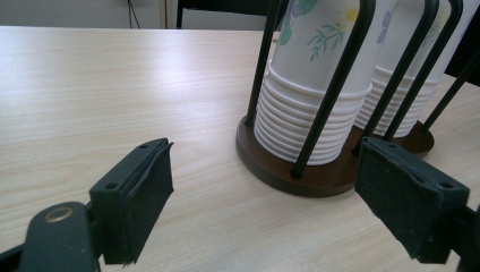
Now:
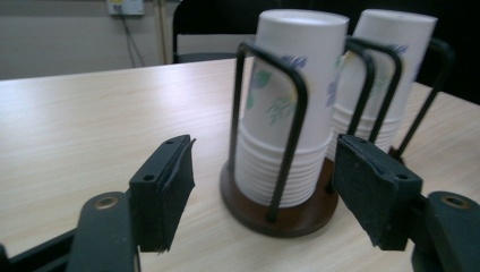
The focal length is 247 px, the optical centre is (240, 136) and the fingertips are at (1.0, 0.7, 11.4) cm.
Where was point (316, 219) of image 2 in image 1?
[343, 180]
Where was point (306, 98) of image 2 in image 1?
[371, 16]
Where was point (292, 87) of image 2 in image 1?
[347, 9]
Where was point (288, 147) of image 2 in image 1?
[329, 89]
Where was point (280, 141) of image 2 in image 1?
[320, 80]
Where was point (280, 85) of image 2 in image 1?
[329, 8]
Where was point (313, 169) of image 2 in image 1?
[348, 121]
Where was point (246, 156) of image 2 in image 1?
[273, 103]
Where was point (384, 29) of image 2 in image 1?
out of view
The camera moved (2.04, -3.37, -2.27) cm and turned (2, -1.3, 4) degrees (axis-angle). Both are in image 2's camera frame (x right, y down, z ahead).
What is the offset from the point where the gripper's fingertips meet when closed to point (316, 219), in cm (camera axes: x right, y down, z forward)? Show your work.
Same point in image 1: (343, 180)
Lens distortion: small
Corrected for the turn = (343, 180) rotated by (-2, 1.3, -4) degrees = (354, 182)
Disparity in x = 354 - 316 = 38 px
Pixels from centre = 354 - 240 = 114 px
Depth = (focal length * move right - pixels from centre * move ahead) / disparity = (247 * 2.04 - 114 * (-2.27)) / 38 = (503.88 - (-258.78)) / 38 = 762.66 / 38 = 20.1 cm
Right of the camera = (x - centre x) * depth / focal length = (316 - 240) * 20.1 / 247 = 6.2 cm
Down from the camera = (y - centre y) * depth / focal length = (219 - 136) * 20.1 / 247 = 6.8 cm
Offset = (right, down, depth) - fingertips = (6.2, 6.8, 20.1) - (1.0, 0.7, 11.4) = (5.2, 6.1, 8.7) cm
Between the fingers? no
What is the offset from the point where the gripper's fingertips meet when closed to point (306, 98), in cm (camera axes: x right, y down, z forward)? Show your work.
Same point in image 1: (371, 16)
Lens distortion: small
Corrected for the turn = (371, 16) rotated by (-2, 1.3, -4) degrees = (368, 16)
Disparity in y = 16 - 98 = -82 px
Pixels from centre = 16 - 136 = -120 px
Depth = (focal length * move down - pixels from centre * move ahead) / disparity = (247 * (-3.37) - (-120) * (-2.27)) / (-82) = (-832.39 - 272.4) / (-82) = -1104.79 / (-82) = 13.5 cm
Right of the camera = (x - centre x) * depth / focal length = (306 - 240) * 13.5 / 247 = 3.6 cm
Down from the camera = (y - centre y) * depth / focal length = (98 - 136) * 13.5 / 247 = -2.1 cm
Offset = (right, down, depth) - fingertips = (3.6, -2.1, 13.5) - (1.0, 0.7, 11.4) = (2.6, -2.8, 2.1) cm
Between the fingers? no
